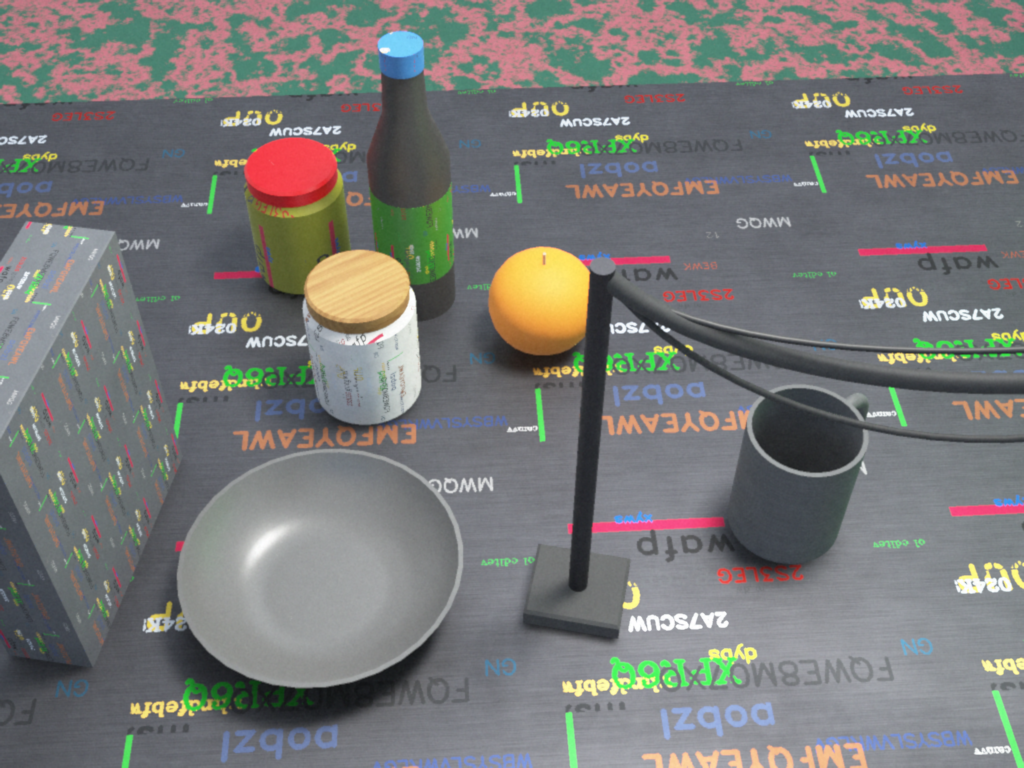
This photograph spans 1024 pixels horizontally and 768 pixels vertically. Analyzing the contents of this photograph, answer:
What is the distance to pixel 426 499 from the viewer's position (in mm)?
847

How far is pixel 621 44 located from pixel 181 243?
57.34 inches

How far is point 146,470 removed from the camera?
84.2cm

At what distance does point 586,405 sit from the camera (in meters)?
0.682

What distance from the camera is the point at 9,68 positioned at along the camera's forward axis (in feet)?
7.480

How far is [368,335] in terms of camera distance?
0.859m

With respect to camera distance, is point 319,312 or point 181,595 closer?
point 181,595

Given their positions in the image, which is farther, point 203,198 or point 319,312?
point 203,198

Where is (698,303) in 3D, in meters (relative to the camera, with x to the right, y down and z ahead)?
(0.148, -0.064, 1.013)

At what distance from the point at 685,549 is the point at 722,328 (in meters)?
0.268

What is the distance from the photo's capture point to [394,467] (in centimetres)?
85.8

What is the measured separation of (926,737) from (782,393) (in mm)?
227

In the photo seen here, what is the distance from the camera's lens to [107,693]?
2.572 ft

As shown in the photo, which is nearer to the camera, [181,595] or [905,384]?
[905,384]

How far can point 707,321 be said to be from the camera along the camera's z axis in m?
0.627

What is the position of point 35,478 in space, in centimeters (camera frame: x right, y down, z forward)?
(-25.6, 5.1, 68.7)

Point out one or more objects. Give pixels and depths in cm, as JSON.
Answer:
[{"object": "box", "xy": [74, 441], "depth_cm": 72.9}, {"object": "jar", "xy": [362, 336], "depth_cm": 85.9}]

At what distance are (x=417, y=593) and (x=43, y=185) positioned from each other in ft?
1.780
